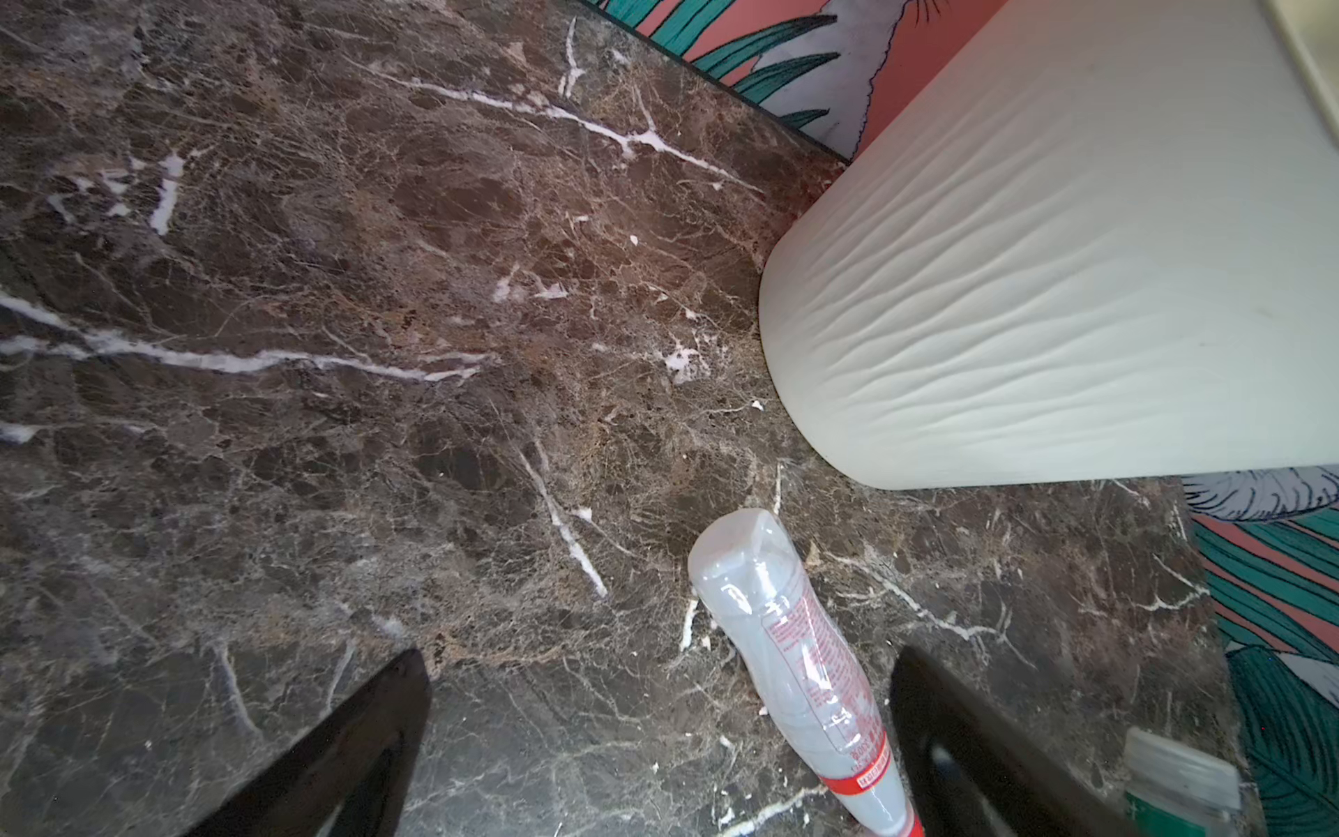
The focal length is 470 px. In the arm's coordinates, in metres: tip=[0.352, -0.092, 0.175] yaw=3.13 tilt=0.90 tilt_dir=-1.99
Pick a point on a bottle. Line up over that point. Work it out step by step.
Bottle: at (746, 570)
Where the gripper would land: (512, 619)
Offset right in the picture ≈ 0.093 m
Offset up in the picture ≈ 0.020 m
Picture right, in the arm's axes = (cos(yaw), sin(yaw)) = (cos(3.13), sin(3.13)) = (-1.000, 0.012)
Picture up, in the arm's axes = (-sin(yaw), cos(yaw)) = (-0.012, -1.000)
Move = offset right * picture right + offset up * picture up = 0.093 * (-1.000, 0.012) + 0.020 * (-0.012, -1.000) = (-0.093, -0.019) m
New position = tip + move = (0.352, -0.092) + (-0.093, -0.019) = (0.259, -0.111) m
Length of the move = sqrt((-0.093)^2 + (-0.019)^2) = 0.095 m
Lined up before the move (within 0.02 m)? 0.095 >= 0.02, so no
